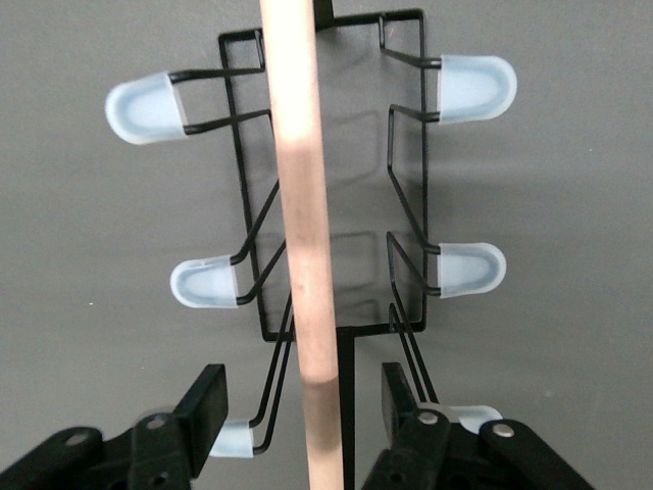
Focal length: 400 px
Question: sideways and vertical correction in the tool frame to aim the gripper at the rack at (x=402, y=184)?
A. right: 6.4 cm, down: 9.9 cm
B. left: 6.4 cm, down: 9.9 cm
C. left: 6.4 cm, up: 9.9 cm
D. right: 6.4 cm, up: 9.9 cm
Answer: D

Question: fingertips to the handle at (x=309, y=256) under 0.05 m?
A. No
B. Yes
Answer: A

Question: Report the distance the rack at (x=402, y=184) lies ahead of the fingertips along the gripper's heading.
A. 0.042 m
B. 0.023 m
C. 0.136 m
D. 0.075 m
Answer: C

